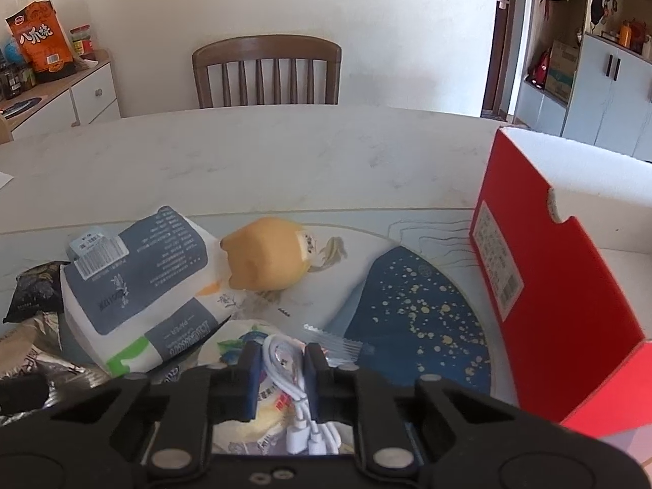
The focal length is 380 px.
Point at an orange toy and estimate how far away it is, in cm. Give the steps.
Position in the image: (267, 259)
Edge pixels: (227, 263), (307, 246)
Apparent size = √((307 − 227)² + (263 − 246)²) = 82 px
True size ≈ 5.2 cm
Depth = focal length × true size / apparent size = 380 × 5.2 / 82 = 24.1 cm
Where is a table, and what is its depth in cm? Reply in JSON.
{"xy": [242, 160], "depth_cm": 42.9}
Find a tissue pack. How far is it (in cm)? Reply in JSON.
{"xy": [141, 292], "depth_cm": 21.3}
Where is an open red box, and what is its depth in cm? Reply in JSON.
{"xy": [540, 271], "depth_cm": 19.0}
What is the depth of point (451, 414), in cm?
6.9
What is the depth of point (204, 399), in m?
0.078
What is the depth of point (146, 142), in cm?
48.9
